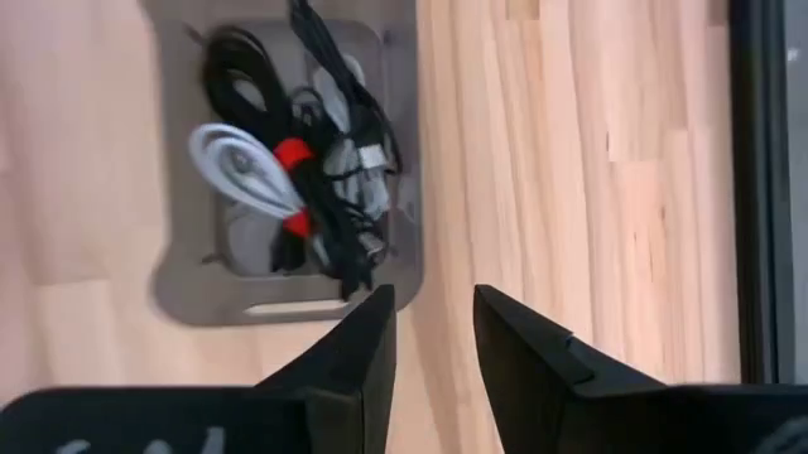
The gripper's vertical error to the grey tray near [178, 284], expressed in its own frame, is 0.076 metres down.
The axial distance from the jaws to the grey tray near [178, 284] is 0.149 metres.
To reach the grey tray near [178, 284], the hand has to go left.
